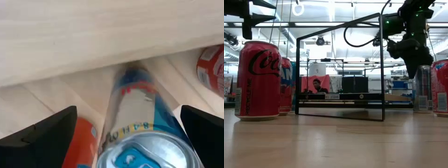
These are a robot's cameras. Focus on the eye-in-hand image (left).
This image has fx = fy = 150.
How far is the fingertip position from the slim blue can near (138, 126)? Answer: approx. 3.2 centimetres
